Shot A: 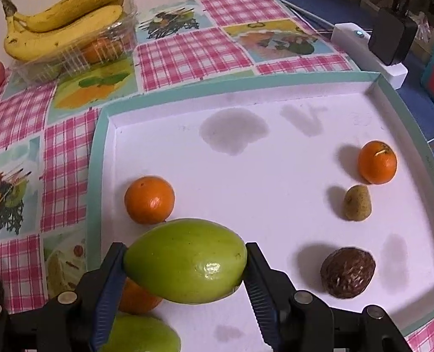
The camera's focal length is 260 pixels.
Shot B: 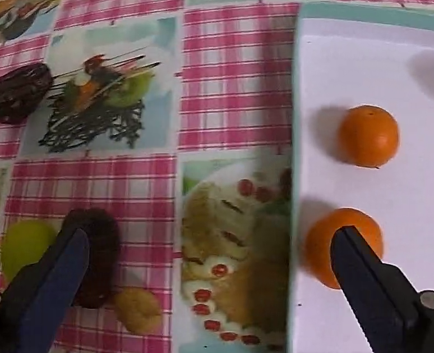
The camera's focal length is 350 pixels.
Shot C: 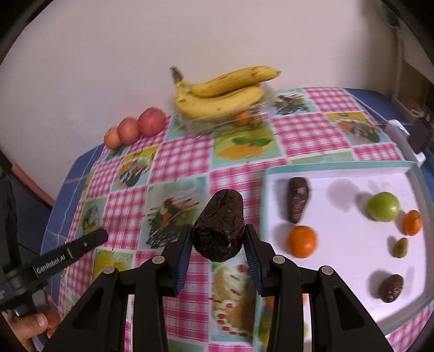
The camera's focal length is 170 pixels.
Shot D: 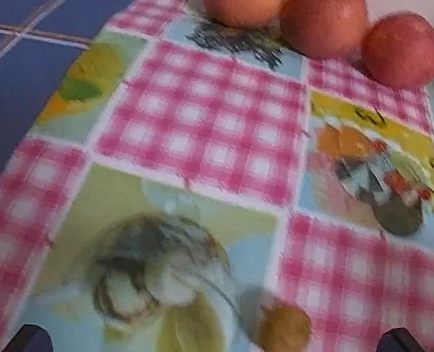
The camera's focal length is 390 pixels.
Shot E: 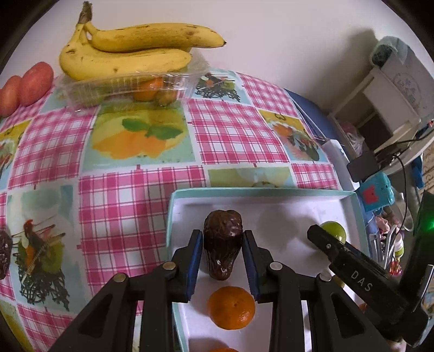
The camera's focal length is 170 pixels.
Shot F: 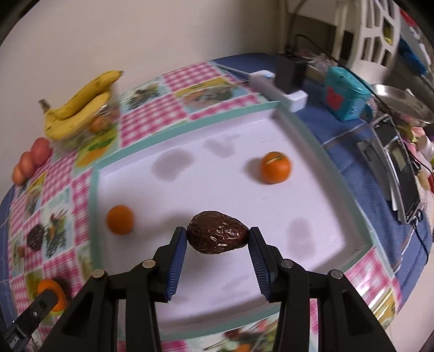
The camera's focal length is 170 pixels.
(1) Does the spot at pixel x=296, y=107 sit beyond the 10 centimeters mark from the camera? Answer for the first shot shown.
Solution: Yes
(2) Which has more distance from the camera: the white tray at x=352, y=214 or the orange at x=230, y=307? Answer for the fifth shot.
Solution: white tray
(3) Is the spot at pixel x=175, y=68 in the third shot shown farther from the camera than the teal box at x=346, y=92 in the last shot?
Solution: Yes
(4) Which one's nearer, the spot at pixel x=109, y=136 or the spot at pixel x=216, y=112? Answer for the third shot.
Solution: spot at pixel x=216, y=112
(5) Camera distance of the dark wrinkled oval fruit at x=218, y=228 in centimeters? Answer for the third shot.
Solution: 10.2
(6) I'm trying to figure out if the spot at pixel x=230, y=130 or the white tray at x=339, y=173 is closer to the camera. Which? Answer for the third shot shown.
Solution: white tray at x=339, y=173
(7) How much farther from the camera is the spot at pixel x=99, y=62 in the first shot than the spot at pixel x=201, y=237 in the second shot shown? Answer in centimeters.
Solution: 10.2
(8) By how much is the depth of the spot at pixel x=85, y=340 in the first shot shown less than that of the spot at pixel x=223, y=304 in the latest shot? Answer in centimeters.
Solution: 7.7
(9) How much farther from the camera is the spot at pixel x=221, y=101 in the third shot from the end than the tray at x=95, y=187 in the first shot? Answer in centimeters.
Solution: 8.4
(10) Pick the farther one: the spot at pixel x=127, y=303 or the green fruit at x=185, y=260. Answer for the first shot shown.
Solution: spot at pixel x=127, y=303
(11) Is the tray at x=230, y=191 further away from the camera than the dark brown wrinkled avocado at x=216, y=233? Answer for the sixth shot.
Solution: Yes
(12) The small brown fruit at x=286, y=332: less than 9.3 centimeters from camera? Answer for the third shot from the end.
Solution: No
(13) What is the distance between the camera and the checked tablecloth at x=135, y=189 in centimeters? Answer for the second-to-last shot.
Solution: 12.9
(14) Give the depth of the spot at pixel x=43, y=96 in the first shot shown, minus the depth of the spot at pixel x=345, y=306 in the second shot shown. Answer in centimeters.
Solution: 11.2
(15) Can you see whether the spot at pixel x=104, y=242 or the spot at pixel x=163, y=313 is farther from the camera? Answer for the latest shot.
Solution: spot at pixel x=104, y=242
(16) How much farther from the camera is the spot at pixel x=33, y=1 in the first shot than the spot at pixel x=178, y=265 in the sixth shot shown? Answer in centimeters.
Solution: 19.8
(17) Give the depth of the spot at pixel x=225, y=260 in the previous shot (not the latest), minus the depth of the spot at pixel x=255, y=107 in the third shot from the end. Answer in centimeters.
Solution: -15.5
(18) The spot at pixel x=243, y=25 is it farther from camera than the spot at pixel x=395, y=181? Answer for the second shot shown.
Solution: Yes
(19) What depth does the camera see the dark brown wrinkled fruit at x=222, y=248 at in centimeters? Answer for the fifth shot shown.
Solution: 10.9
